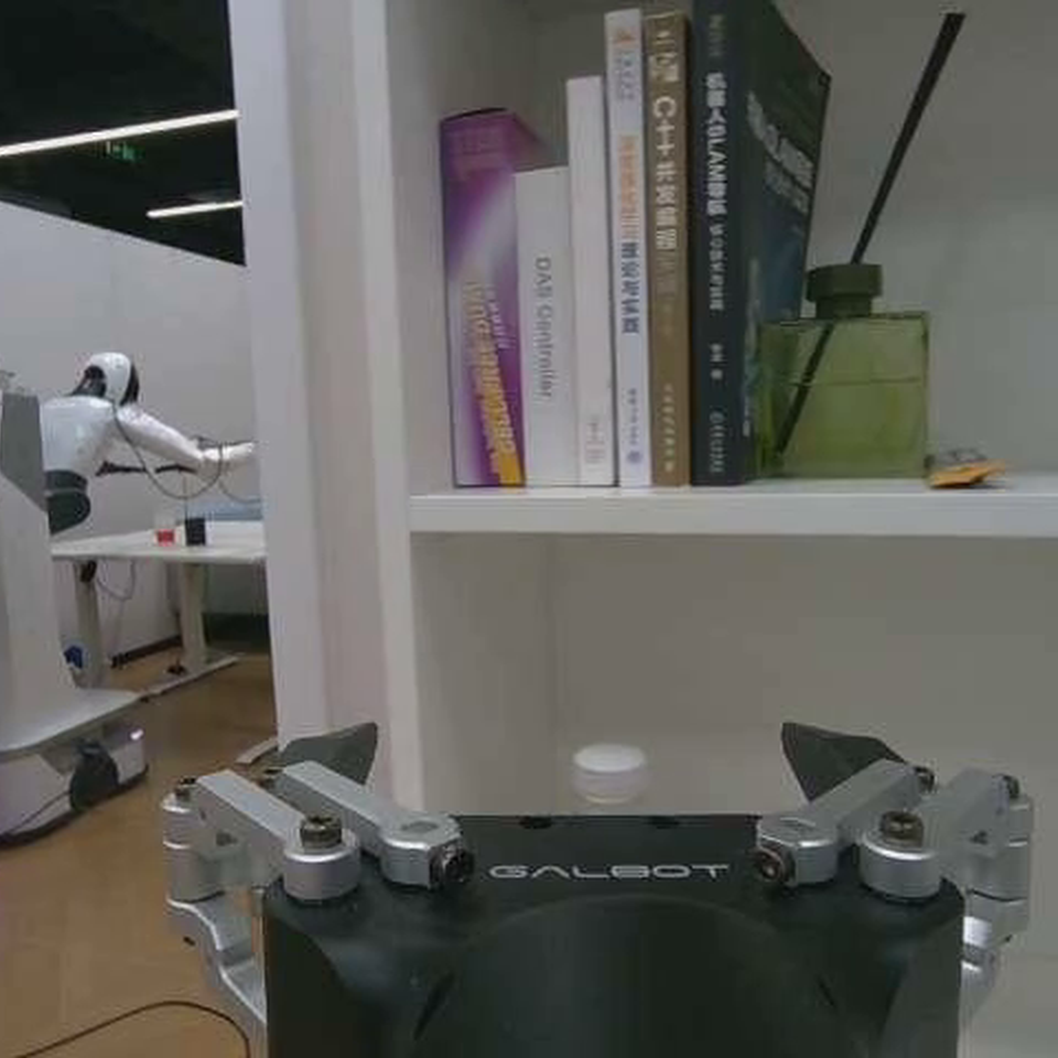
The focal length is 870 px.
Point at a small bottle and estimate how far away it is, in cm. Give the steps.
Pixel: (609, 770)
Edges: (574, 779), (649, 779)
Size in pixels = 649 - 574 = 75 px
Actual size: about 3.9 cm
Distance = focal length * actual size / size in pixels = 870 * 3.9 / 75 = 45.2 cm
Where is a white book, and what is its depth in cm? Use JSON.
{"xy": [585, 89], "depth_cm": 43.9}
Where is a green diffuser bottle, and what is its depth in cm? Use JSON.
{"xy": [845, 375], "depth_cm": 47.4}
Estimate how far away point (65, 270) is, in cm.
416.1
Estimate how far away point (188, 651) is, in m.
4.02
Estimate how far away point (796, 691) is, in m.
0.64
